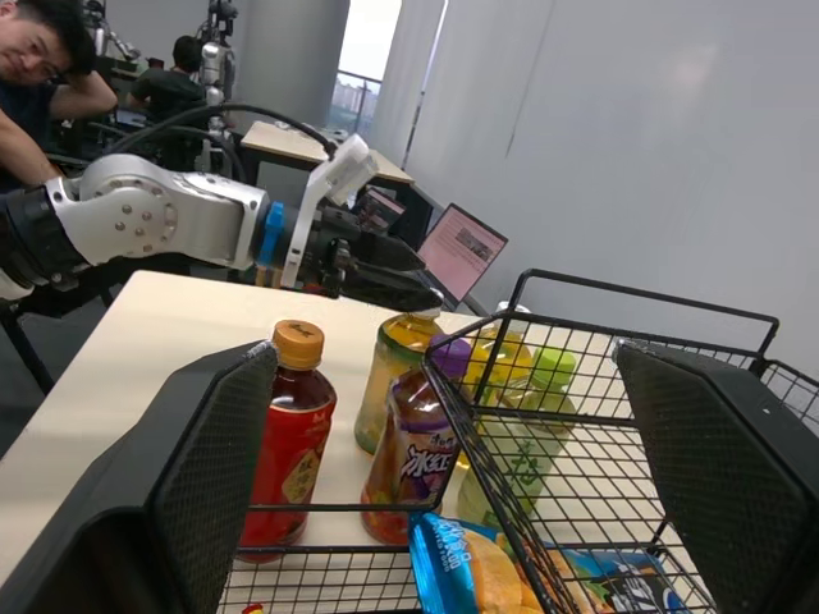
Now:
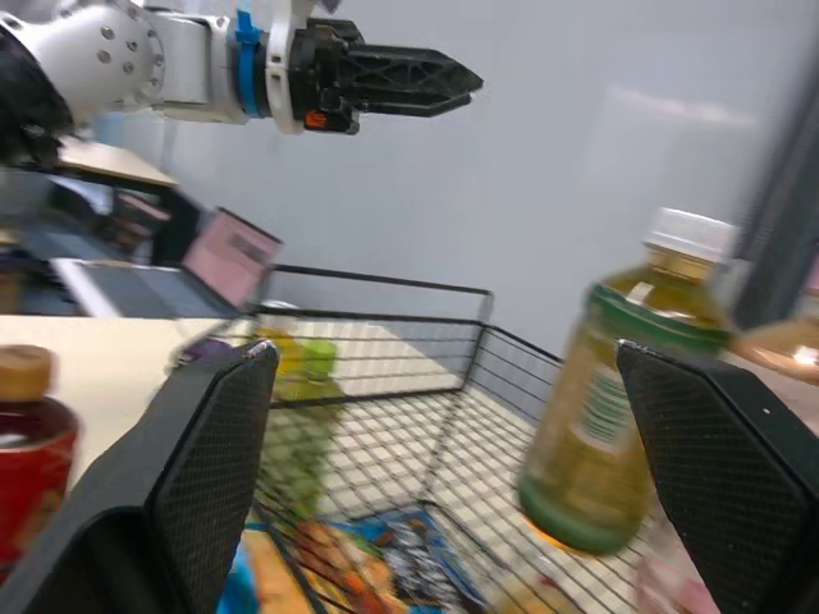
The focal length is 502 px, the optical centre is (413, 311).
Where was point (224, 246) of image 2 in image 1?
[452, 241]
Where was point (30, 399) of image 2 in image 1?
[304, 369]
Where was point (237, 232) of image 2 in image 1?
[465, 228]
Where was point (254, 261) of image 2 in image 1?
[479, 258]
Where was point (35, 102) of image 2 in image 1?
moved
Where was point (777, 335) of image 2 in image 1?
out of view
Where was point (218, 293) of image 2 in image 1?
[442, 285]
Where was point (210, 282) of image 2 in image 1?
[436, 274]
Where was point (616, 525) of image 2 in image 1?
out of view
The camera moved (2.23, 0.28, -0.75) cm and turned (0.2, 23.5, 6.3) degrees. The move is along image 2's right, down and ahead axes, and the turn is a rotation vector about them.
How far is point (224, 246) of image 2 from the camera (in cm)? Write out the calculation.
In image 1: (452, 241)
Lens distortion: small
With the camera's turn undone = (452, 241) rotated by (-0.2, -23.5, -6.3) degrees = (231, 247)
Shift in x = 231 − 224 = 7 px, too small to triangulate
Estimated depth ≈ 111.0 cm
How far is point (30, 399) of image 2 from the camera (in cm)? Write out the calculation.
In image 1: (304, 369)
Lens distortion: too large to triangulate
Estimated depth ≈ 23.0 cm
